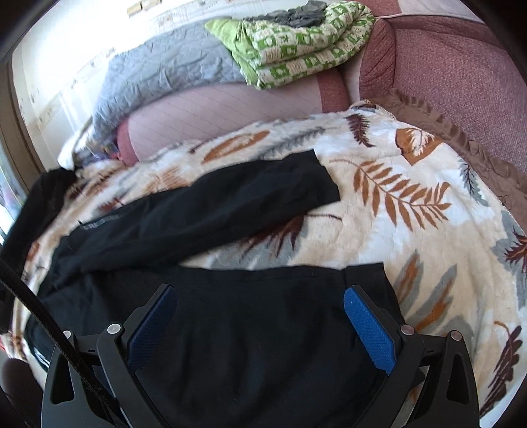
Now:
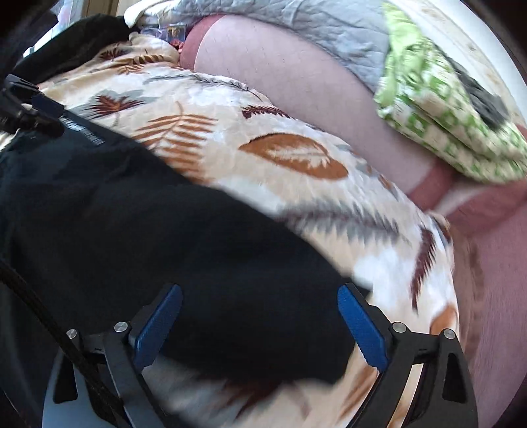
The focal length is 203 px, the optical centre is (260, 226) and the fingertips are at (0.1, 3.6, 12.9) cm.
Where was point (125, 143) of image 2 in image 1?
[140, 200]
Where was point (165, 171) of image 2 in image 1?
[171, 191]
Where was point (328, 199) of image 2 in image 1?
[264, 146]
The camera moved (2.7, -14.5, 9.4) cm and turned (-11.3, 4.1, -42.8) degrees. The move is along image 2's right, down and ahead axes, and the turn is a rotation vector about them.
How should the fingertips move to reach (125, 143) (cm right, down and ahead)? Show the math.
Same point in image 1: (140, 200)
Lens distortion: too large to triangulate
Depth ≈ 17.0 cm
Right of the camera ≈ -14.6 cm
Down from the camera ≈ -9.1 cm
From the fingertips = (right, down, depth) - fingertips = (-14.6, -9.1, 17.0) - (0.1, 3.6, 12.9) = (-14.7, -12.7, 4.1) cm
Would the fingertips close on that exact spot? no
